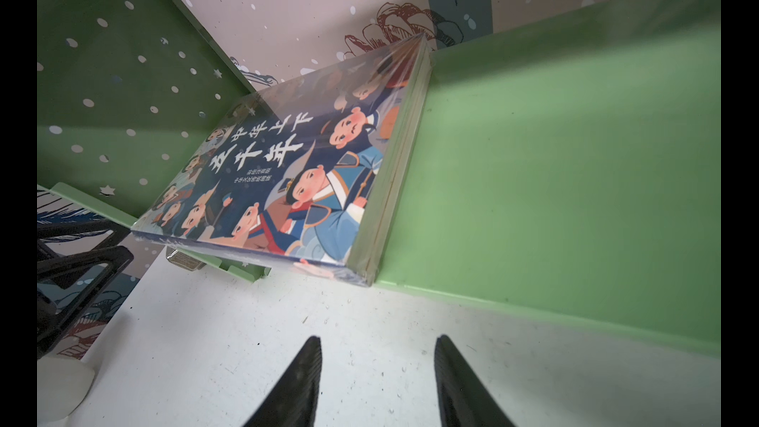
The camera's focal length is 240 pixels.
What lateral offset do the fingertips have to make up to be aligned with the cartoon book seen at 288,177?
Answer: 5.4 centimeters to the left
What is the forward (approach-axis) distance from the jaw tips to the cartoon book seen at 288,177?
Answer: Roughly 8.1 centimeters
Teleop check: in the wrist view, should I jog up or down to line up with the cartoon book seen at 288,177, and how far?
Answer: 3.7 centimeters up
